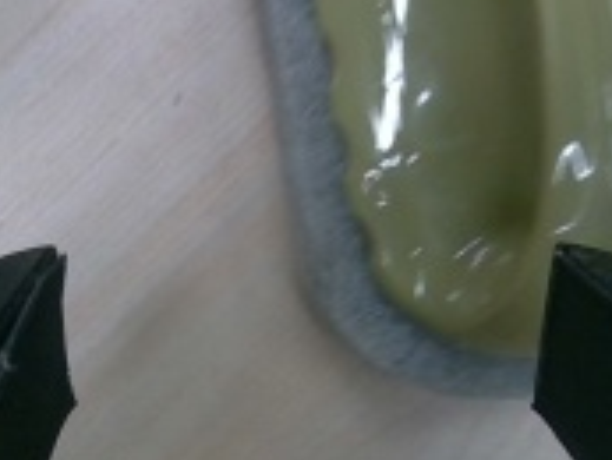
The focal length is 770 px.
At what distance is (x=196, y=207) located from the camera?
160 millimetres

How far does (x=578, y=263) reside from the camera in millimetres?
98

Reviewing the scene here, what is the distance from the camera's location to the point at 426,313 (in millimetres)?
155

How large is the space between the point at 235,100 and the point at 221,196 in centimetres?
2.0

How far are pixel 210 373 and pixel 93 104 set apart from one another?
61 millimetres

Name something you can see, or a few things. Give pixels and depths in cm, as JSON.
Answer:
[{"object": "brush", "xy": [482, 90], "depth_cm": 15.1}]

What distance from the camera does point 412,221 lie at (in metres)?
0.15

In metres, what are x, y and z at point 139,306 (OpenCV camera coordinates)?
(-0.035, 0.016, 0.157)

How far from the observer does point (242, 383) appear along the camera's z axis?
0.16m

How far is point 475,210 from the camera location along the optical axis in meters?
0.15

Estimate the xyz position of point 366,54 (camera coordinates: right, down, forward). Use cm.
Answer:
(1.1, -3.4, 15.2)

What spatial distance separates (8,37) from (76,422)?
0.264ft

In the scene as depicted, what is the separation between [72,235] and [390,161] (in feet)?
0.22

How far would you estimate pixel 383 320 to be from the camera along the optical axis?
6.37 inches

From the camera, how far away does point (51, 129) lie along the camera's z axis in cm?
15.4
